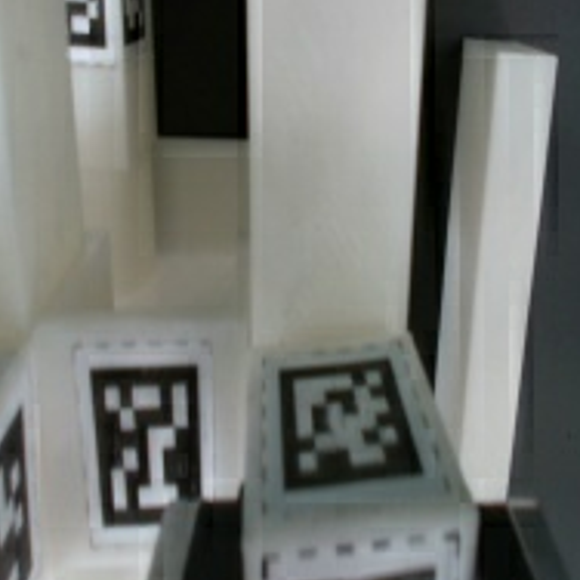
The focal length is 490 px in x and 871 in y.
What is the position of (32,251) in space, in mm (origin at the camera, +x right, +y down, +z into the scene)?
(-46, -4, 91)

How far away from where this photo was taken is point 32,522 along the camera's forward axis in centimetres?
9.3

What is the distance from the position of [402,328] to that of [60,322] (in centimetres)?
6.3

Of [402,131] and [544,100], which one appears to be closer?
[402,131]

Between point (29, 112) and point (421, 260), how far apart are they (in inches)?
5.81

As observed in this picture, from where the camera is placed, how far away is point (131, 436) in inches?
3.76

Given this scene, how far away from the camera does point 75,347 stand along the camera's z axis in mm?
92

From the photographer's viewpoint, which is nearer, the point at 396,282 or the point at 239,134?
the point at 396,282

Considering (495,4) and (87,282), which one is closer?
(87,282)

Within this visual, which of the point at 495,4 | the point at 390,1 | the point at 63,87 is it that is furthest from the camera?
the point at 495,4

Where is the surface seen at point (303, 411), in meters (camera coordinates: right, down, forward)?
(0.002, 0.010, 0.072)

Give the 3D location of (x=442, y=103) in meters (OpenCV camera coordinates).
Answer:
(0.059, -0.041, 0.185)

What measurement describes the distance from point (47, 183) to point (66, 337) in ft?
0.06

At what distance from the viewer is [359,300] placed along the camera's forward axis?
0.09 m

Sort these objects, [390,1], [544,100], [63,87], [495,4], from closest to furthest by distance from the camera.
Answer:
1. [390,1]
2. [63,87]
3. [544,100]
4. [495,4]

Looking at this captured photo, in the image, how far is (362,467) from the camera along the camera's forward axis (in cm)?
6.4

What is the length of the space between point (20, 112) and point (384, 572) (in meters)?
0.07

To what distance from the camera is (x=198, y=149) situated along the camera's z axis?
0.598ft

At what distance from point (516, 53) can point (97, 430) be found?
0.14 meters

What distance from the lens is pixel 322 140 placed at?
3.31 inches

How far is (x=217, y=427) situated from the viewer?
9.6cm

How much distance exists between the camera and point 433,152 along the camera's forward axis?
0.19 m

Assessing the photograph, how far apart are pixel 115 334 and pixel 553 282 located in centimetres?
18.1
